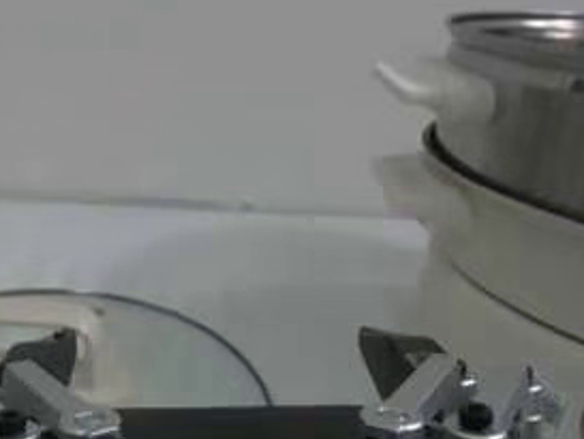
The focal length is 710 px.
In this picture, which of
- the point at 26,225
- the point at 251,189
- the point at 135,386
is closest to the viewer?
the point at 135,386

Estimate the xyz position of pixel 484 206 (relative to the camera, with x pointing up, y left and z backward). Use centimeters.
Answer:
(0.7, -9.2, -36.2)

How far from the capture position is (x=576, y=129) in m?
0.318

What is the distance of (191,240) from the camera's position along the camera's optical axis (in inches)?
25.03

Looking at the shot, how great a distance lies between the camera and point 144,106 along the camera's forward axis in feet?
2.202

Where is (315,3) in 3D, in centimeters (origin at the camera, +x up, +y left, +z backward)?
(20.1, -2.0, -65.4)

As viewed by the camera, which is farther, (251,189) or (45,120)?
(251,189)

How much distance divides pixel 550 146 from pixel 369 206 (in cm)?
41.0

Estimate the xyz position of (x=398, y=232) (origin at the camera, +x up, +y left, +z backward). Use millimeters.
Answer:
(-11, -99, -703)

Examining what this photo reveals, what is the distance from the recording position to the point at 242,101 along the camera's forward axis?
0.681 meters

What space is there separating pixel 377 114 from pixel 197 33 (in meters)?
0.192

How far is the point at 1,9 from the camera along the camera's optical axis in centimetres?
61.9

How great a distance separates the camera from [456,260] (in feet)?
1.308

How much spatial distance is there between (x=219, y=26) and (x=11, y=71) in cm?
20.6

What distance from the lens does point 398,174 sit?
413 mm

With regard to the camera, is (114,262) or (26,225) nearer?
(114,262)

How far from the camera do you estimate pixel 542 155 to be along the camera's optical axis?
1.093ft

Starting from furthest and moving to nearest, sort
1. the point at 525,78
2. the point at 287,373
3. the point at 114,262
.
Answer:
the point at 114,262 > the point at 287,373 > the point at 525,78

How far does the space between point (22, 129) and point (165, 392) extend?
1.197ft

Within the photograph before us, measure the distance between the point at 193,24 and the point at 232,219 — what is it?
0.190m

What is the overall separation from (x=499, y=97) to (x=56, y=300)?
0.324 m

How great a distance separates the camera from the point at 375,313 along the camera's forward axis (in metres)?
0.546

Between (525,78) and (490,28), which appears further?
(490,28)
